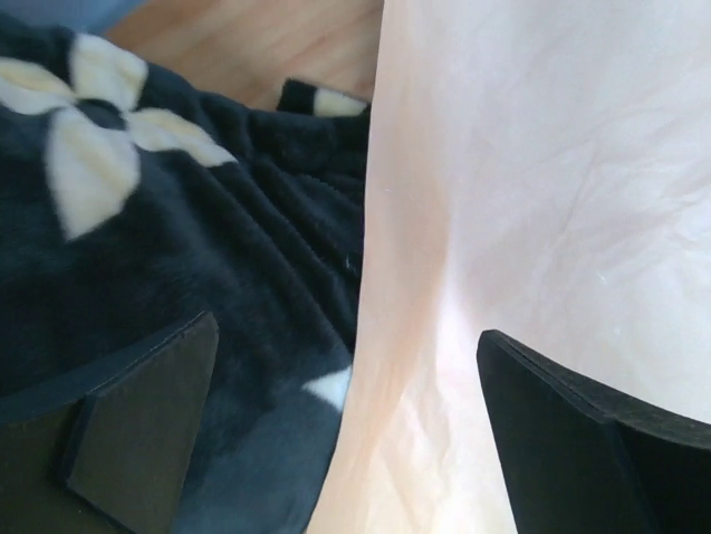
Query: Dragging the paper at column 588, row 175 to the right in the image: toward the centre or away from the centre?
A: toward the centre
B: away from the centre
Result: B: away from the centre
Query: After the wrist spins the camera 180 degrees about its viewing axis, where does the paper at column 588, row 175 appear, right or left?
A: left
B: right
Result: A: left
